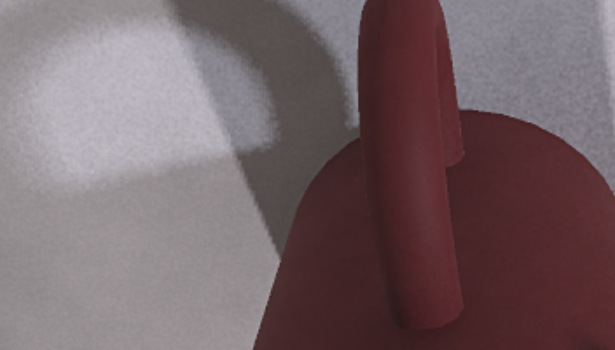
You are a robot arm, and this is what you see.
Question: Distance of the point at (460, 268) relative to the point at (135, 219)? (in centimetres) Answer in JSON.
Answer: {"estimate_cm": 9.1}

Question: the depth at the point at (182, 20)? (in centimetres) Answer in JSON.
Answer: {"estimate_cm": 17.6}

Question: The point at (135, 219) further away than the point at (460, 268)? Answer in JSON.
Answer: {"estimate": true}

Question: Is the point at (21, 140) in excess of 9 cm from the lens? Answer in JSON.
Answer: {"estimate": true}

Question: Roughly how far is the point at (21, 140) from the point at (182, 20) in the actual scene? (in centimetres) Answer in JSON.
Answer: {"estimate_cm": 4.3}

